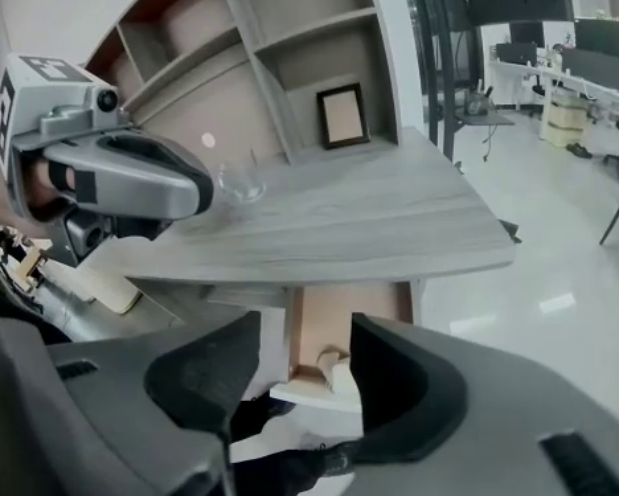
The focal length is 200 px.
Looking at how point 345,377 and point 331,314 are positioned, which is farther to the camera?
point 331,314

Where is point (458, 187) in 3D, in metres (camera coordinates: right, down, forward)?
(0.214, -0.081, 0.236)

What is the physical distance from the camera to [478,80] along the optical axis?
1.710 ft

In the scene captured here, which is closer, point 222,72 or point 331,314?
point 331,314

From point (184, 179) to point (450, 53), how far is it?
40.05 inches

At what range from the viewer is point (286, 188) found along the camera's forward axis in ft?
1.246

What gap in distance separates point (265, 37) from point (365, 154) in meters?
0.376

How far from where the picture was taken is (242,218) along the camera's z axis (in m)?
0.350

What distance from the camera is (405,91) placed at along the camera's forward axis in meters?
0.378

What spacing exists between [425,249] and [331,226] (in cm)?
12.0

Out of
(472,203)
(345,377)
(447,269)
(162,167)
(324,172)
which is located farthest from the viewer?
(324,172)

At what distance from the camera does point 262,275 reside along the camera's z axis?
0.240 metres

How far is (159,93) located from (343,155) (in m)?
0.623

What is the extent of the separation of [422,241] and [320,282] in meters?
0.120

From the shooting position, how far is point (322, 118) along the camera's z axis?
17.42 inches

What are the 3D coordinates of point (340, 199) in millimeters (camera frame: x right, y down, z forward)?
(49, -76, 300)

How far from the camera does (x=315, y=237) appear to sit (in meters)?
0.259

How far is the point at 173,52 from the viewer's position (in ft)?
1.107

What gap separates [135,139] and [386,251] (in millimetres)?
248

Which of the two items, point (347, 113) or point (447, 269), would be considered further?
point (347, 113)

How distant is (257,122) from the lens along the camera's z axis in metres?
0.498

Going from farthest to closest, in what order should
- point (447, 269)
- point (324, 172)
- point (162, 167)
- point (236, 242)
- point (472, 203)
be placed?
point (324, 172)
point (236, 242)
point (472, 203)
point (447, 269)
point (162, 167)

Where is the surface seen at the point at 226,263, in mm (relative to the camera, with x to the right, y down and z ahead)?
(-117, 24, 274)
